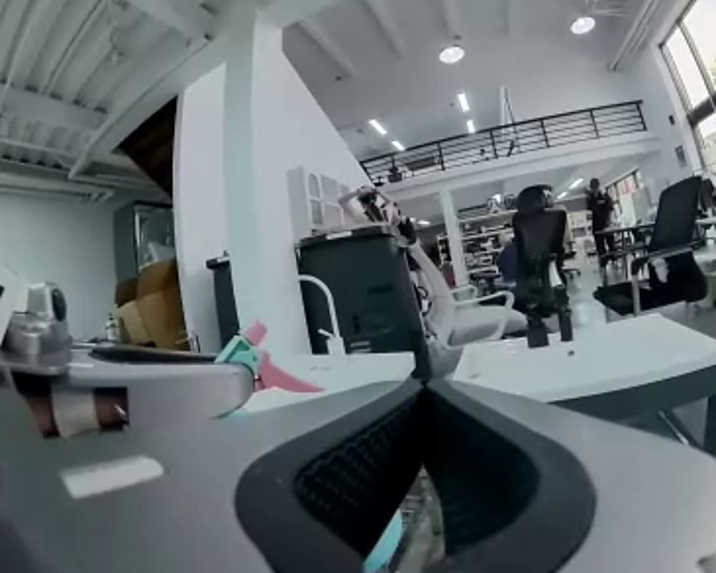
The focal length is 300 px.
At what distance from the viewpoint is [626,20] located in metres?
1.907

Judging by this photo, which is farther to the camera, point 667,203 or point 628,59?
point 628,59

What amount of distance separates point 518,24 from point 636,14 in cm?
170.5

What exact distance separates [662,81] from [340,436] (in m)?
5.061

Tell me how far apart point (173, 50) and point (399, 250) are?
6.844ft

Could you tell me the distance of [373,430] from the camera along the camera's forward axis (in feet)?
0.266

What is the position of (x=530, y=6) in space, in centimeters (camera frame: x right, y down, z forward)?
(218.1, -380.5, 251.5)

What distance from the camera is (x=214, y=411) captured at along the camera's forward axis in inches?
5.75

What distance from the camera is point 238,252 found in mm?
1401

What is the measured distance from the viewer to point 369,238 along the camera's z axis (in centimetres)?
144.2

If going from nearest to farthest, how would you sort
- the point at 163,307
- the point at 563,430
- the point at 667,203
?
the point at 563,430, the point at 667,203, the point at 163,307

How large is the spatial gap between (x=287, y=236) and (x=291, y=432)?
150.8cm

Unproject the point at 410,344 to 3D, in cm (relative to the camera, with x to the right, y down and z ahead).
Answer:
(25.8, 29.3, 147.3)

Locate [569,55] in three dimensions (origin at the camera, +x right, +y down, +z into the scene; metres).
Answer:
(3.116, -3.517, 2.952)

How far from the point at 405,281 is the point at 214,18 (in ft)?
6.594

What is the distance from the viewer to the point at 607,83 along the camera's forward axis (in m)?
2.805

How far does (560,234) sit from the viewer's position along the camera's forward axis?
1.370 metres

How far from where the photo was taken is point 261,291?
1352 mm

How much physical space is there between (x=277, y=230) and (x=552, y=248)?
4.772ft

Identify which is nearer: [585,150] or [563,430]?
[563,430]

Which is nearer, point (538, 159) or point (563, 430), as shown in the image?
point (563, 430)

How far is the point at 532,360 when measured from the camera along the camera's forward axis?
75.6 centimetres

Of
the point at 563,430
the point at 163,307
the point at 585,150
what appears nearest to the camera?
the point at 563,430
